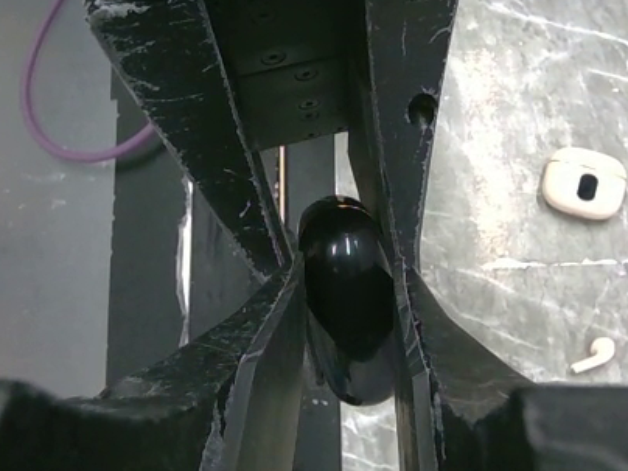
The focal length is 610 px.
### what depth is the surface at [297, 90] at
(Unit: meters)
0.16 m.

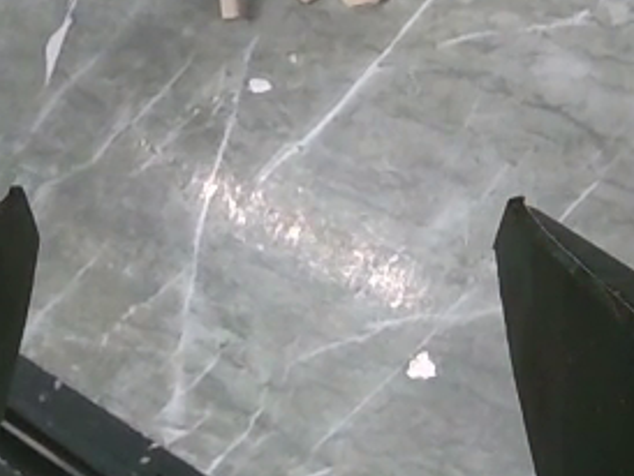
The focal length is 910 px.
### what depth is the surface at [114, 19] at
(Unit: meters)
0.33 m.

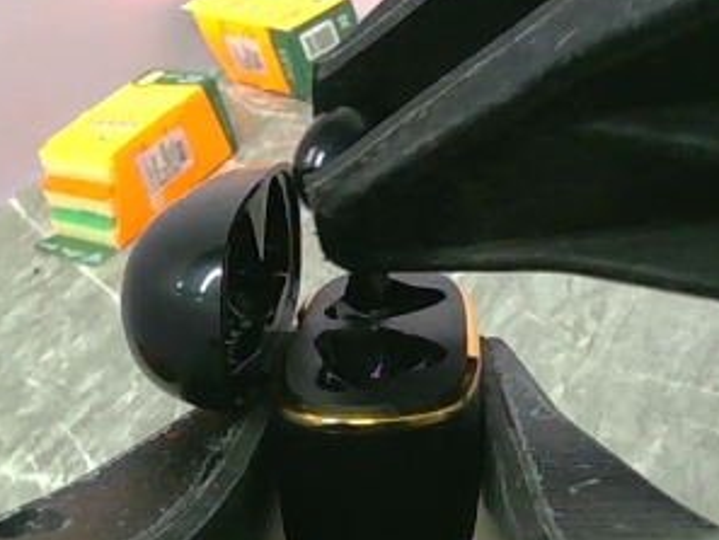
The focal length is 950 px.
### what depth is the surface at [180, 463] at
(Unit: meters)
0.09 m.

